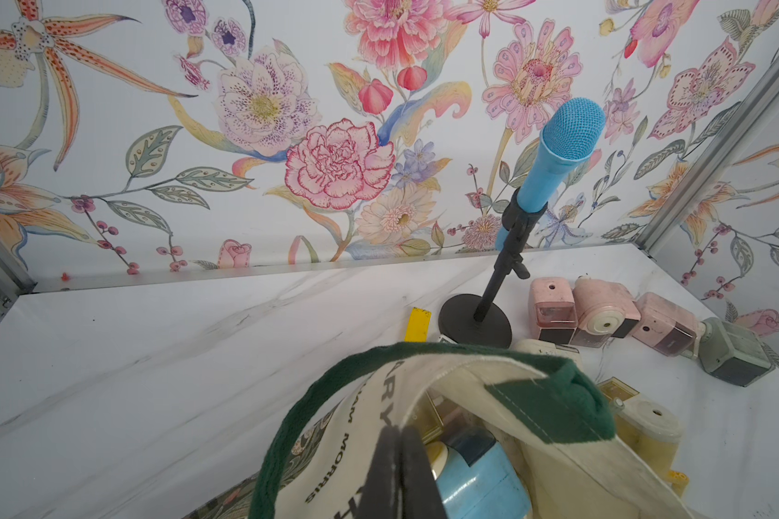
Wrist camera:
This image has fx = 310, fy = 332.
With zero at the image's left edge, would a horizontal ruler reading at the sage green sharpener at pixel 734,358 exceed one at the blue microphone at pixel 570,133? Yes.
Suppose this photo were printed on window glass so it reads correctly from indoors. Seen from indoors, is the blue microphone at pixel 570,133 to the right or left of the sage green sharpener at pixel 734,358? Left.
